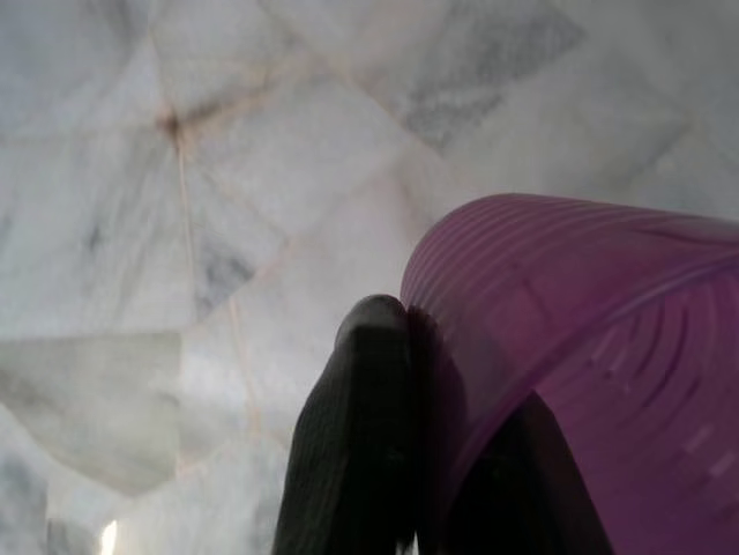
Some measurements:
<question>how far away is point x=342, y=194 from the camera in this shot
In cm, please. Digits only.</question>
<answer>68.3</answer>
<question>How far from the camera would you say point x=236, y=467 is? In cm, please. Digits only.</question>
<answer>71.8</answer>
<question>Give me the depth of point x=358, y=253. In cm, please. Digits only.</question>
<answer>67.9</answer>
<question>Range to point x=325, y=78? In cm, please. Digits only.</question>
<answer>69.7</answer>
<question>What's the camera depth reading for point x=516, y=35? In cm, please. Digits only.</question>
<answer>66.6</answer>
